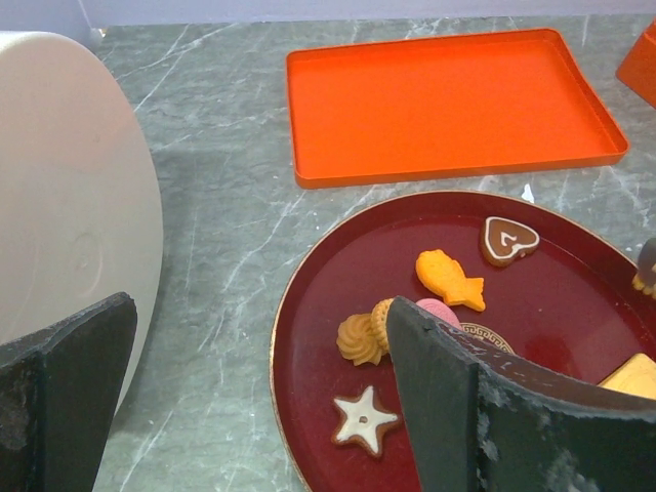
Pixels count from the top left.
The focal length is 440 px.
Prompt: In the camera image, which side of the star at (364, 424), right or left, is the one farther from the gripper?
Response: right

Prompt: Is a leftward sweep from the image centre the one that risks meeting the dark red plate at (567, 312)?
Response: no

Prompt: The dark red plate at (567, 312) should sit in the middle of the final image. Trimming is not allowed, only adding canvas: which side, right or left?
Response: right

